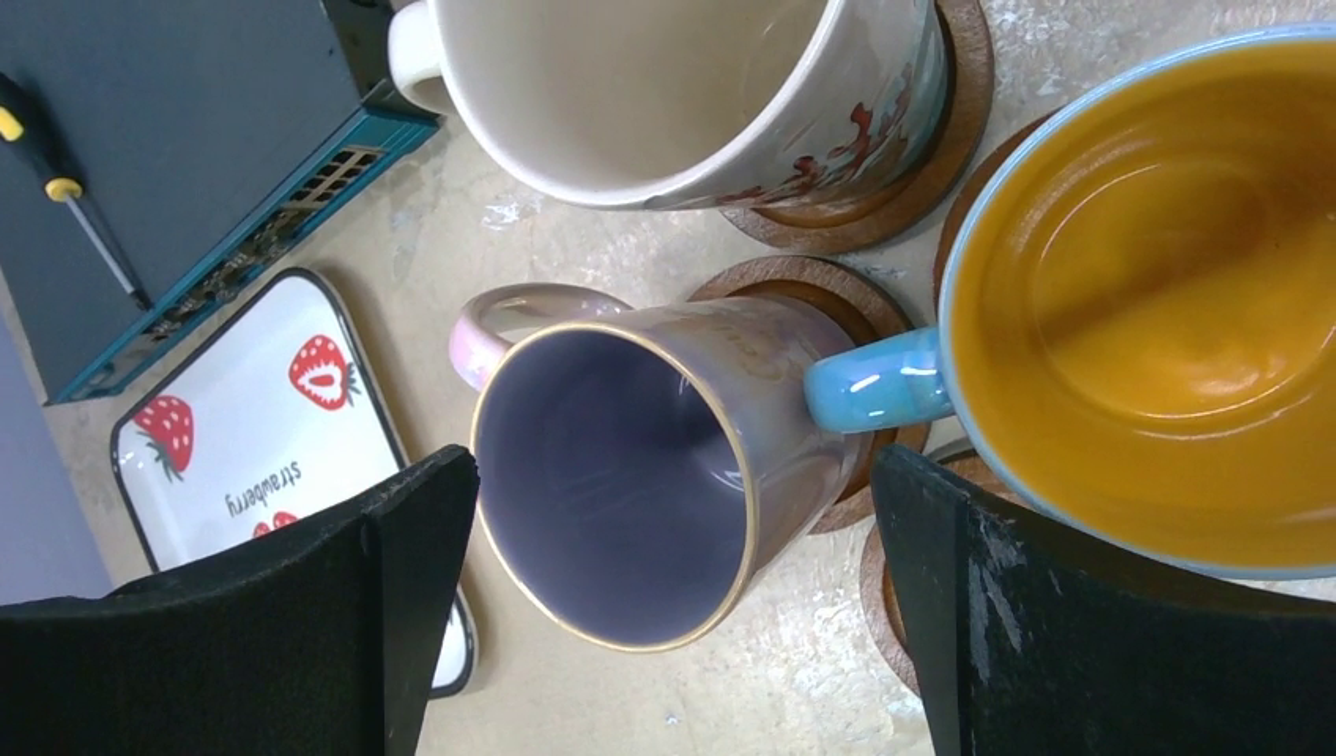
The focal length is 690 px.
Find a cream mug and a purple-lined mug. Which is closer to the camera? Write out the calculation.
Cream mug: pixel (642, 103), depth ≈ 19.5 cm
Purple-lined mug: pixel (660, 465), depth ≈ 24.7 cm
Comparison: 19.5 < 24.7
Closer: cream mug
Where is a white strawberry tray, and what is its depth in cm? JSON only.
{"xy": [257, 440], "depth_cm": 46.8}
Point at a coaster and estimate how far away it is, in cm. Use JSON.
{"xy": [837, 227], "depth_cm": 24.5}
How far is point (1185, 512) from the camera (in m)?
0.129
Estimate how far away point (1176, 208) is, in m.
0.191
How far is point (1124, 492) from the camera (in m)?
0.136
